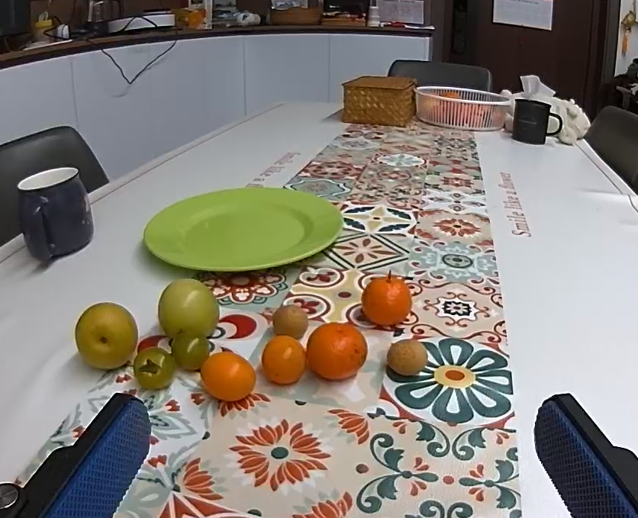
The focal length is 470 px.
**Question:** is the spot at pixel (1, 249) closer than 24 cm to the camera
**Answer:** no

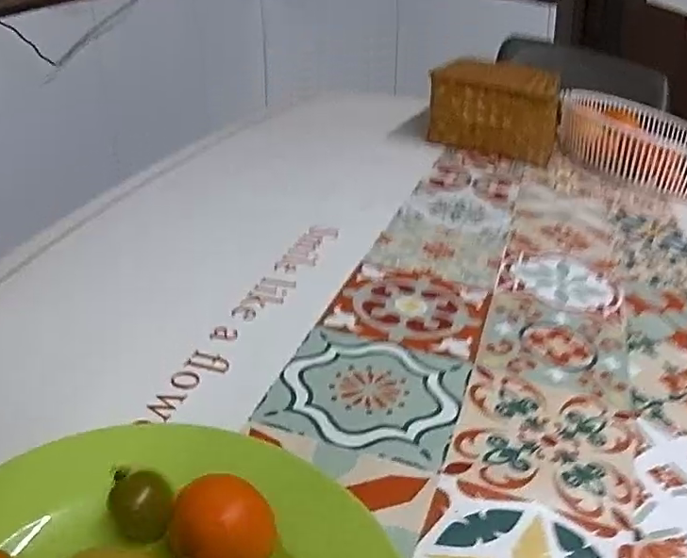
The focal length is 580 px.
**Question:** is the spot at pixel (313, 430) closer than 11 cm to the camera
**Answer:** no

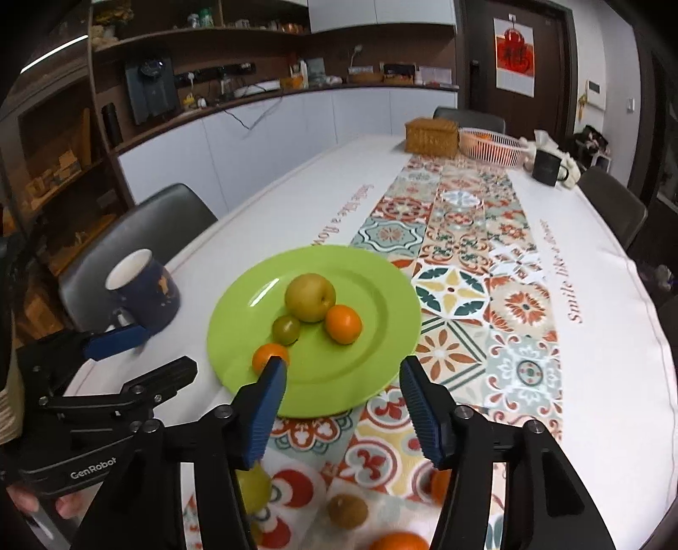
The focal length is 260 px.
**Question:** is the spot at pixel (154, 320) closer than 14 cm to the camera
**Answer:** no

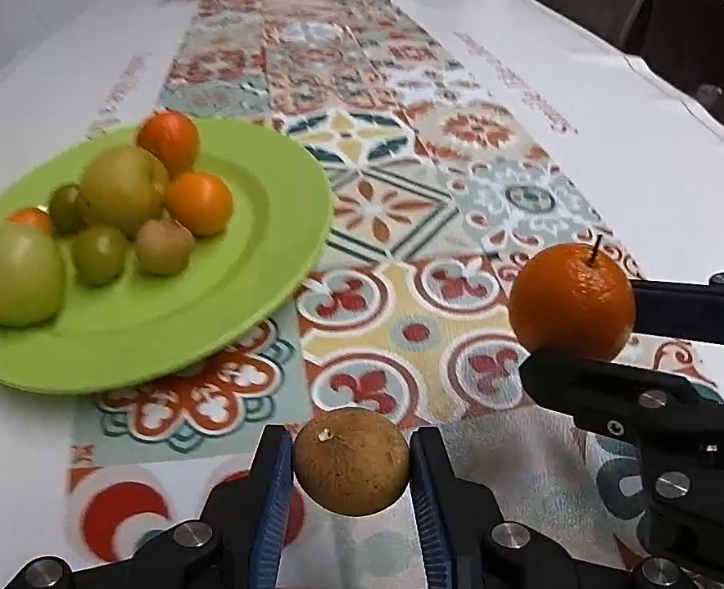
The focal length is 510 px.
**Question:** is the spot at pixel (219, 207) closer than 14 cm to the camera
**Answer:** no

